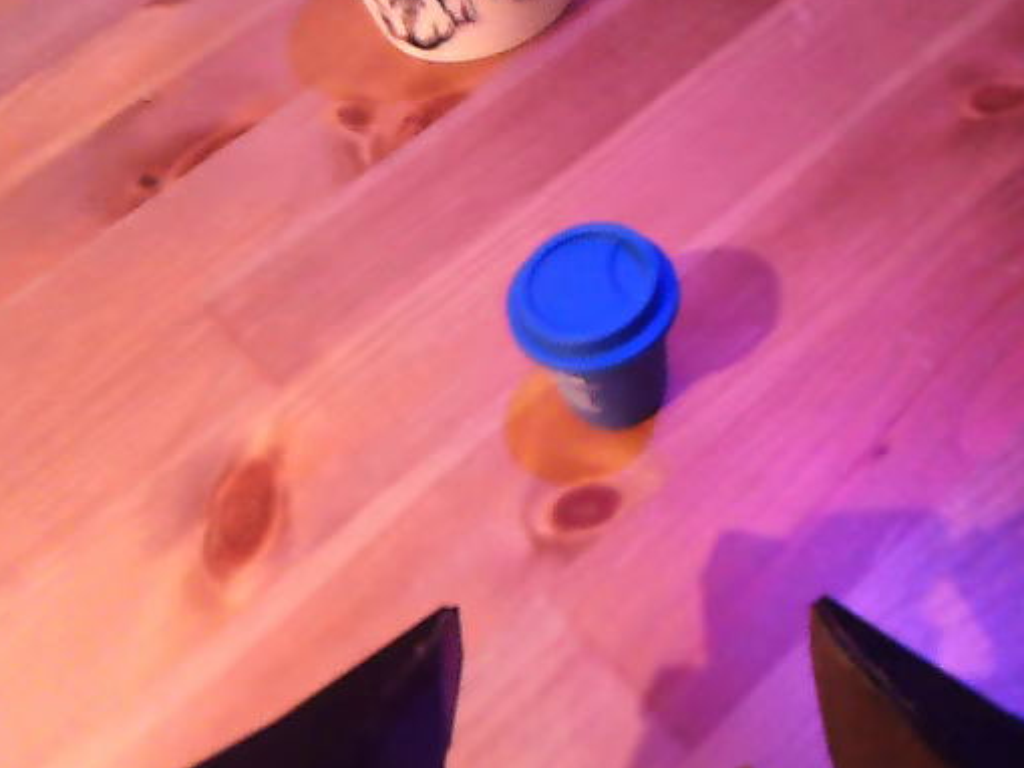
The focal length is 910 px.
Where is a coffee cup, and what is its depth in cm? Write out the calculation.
Pixel: (596, 292)
Edges: (551, 368), (673, 266)
Span in pixels = √((673 - 551)² + (368 - 266)²) = 159 px
True span ≈ 3.3 cm
Depth = focal length × true span / span in pixels = 910 × 3.3 / 159 = 18.9 cm
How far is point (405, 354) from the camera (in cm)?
24.6
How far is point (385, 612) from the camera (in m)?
0.21
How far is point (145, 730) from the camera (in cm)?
20.6
